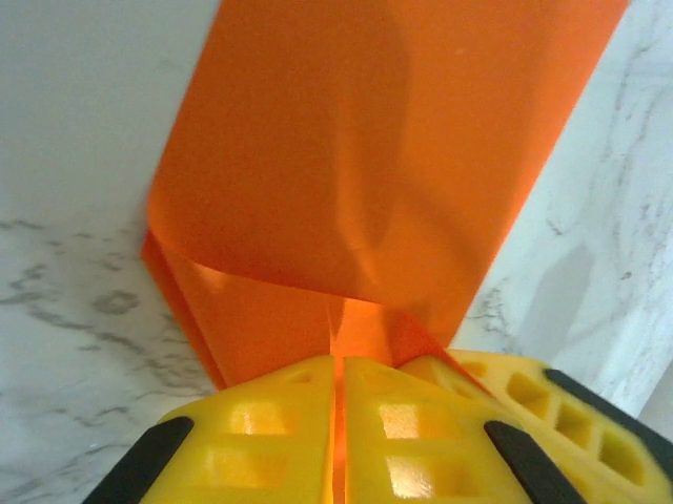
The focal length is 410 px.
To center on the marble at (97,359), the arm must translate left.
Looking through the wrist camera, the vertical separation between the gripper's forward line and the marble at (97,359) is 28 mm up.
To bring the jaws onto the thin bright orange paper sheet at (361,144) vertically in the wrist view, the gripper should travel 52 mm up.
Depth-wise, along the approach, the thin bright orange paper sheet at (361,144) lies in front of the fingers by 8 mm.
